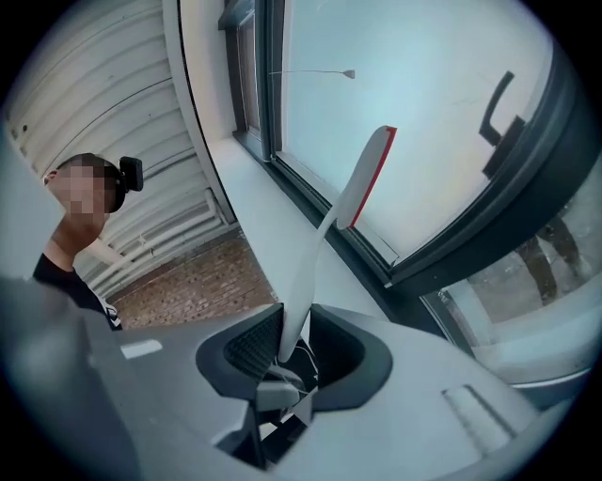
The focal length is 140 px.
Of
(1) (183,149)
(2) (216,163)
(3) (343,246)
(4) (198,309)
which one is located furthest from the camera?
(4) (198,309)

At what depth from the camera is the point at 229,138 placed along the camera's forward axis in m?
1.009

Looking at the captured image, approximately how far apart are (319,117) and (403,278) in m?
0.571

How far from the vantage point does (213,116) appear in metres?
0.838

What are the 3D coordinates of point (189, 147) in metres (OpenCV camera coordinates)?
(-1.094, -0.870, 1.048)

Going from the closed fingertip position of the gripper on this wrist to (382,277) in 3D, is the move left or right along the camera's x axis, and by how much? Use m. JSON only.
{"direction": "right", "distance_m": 0.241}

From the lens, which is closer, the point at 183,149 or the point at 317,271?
the point at 317,271

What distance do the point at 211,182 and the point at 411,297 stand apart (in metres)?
1.824

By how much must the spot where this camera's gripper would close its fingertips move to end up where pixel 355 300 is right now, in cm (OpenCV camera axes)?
(17.1, 14.1, 28.6)

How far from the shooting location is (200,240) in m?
1.551

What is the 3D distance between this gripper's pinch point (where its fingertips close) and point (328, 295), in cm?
33.4

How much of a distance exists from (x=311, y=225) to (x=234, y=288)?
127.5cm

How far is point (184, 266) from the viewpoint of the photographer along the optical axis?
4.754 feet

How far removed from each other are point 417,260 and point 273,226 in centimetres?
46.3

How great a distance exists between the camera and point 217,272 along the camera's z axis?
145.7 cm

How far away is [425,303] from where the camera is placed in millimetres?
340

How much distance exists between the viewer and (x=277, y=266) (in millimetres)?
445

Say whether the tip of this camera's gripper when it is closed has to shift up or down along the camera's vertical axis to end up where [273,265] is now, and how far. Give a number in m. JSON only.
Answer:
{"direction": "down", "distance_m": 0.041}

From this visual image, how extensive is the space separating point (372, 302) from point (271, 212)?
48.6cm

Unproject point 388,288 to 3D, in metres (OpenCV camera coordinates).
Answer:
(0.256, 0.155, 0.364)

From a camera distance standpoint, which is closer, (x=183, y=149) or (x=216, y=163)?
(x=216, y=163)

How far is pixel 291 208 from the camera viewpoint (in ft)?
1.926

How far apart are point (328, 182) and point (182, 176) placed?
159.4 centimetres

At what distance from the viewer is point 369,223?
445 millimetres

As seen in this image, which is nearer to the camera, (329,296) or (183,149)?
(329,296)

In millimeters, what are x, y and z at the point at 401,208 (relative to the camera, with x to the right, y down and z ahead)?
(267, -75, 328)

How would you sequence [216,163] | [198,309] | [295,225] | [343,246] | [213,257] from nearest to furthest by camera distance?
1. [343,246]
2. [295,225]
3. [216,163]
4. [198,309]
5. [213,257]
